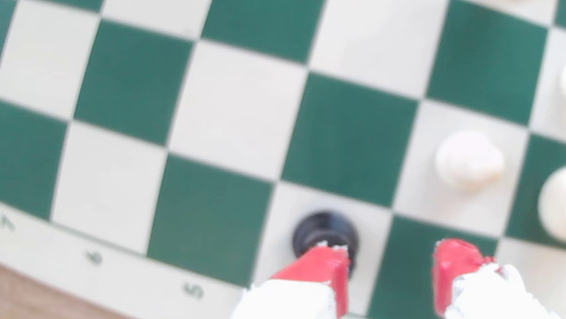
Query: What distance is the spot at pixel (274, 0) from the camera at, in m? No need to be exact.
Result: 0.19 m.
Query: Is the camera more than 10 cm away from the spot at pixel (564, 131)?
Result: Yes.
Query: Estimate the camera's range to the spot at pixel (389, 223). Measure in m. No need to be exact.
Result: 0.19 m.
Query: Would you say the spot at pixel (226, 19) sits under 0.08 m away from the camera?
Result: No.
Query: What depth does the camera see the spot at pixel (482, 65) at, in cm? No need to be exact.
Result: 19 cm.
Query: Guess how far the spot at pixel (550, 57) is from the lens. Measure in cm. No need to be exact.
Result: 19 cm.
